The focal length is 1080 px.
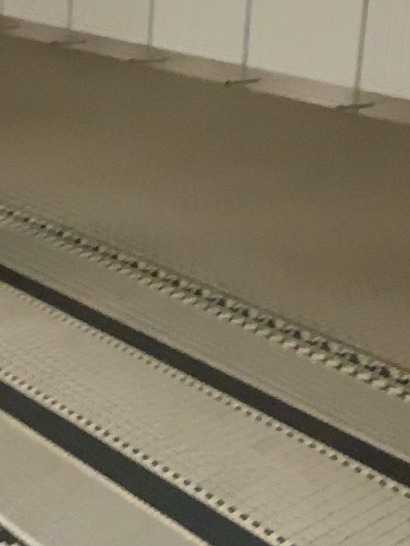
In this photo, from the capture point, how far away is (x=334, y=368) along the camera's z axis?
3.66 m

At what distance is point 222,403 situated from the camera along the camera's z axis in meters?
3.33

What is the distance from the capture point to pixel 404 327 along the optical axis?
13.3 feet

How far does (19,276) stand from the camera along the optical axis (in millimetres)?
4216

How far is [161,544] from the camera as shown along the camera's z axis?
2.60 m

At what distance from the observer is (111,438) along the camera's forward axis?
3.05 m

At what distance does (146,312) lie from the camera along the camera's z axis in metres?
4.00

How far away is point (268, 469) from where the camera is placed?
298 centimetres
